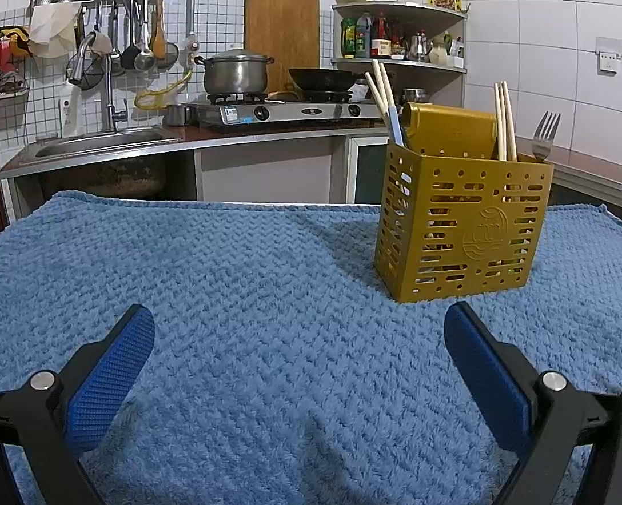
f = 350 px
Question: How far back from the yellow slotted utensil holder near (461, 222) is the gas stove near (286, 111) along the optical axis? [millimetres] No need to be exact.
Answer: ~904 millimeters

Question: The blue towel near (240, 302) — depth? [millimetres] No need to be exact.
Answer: ~294 millimeters

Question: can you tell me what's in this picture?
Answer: a gripper's two padded fingers reach over a textured blue cloth with a gold slotted holder on it, and there's a kitchen with a sink and hanging utensils behind.

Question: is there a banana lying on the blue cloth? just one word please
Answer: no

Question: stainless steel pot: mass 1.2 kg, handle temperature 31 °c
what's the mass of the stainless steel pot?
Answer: 1.2 kg

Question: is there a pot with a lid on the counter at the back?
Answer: yes, a silver pot with a lid is sitting on a burner.

